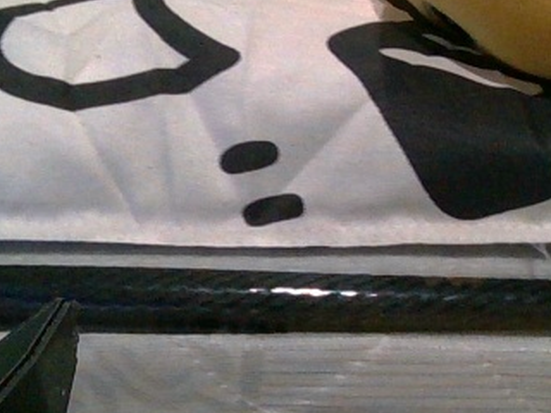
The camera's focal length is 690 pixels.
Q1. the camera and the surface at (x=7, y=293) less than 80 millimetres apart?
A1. no

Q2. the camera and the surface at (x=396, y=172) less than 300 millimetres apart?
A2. yes

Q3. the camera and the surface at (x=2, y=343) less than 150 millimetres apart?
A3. yes

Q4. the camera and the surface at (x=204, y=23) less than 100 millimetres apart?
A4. no

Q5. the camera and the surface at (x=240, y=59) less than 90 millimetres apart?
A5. no

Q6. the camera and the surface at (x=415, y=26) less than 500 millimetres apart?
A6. yes

